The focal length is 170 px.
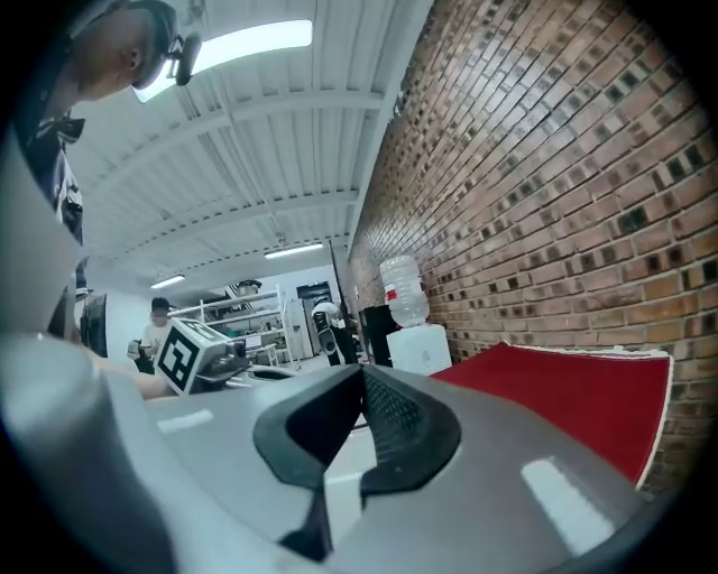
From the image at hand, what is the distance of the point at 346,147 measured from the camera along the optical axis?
1736 mm

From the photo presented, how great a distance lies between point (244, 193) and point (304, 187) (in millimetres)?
868

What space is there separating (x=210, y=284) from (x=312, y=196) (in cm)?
329.2

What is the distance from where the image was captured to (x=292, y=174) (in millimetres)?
1926

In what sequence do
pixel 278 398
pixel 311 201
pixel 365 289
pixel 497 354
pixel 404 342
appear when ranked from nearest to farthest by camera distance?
1. pixel 278 398
2. pixel 497 354
3. pixel 404 342
4. pixel 311 201
5. pixel 365 289

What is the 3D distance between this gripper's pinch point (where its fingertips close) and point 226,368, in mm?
160

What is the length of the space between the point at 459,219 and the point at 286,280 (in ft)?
14.126

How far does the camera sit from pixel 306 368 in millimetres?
3590

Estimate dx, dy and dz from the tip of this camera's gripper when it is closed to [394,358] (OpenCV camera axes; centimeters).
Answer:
(20.6, 44.0, 91.1)

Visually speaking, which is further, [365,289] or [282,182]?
[365,289]

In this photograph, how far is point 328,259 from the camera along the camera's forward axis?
4263mm

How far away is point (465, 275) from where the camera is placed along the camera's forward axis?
2.682 feet

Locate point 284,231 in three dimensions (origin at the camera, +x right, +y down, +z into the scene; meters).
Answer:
(-1.582, -0.998, 3.160)

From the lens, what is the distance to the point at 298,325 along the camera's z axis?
15.134 ft

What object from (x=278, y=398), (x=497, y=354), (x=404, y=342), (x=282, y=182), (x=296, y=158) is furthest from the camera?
(x=282, y=182)

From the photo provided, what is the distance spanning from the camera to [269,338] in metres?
3.302

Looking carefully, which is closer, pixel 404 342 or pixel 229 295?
pixel 404 342

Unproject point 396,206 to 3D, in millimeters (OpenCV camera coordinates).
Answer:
(286, -636, 1368)

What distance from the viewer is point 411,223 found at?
48.12 inches

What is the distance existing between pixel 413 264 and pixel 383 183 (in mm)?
986

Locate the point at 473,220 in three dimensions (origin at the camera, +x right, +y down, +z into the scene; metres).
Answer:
(0.516, -0.283, 0.683)

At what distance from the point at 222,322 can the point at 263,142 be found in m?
3.846

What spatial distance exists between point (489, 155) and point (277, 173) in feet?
7.408

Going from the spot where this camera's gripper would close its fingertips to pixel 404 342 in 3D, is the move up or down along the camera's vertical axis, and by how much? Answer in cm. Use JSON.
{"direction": "down", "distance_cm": 28.0}

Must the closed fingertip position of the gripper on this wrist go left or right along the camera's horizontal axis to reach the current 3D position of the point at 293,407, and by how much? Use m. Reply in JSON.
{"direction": "left", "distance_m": 0.018}

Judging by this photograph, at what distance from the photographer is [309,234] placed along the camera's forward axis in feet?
11.792

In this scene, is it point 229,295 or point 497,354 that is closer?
point 497,354
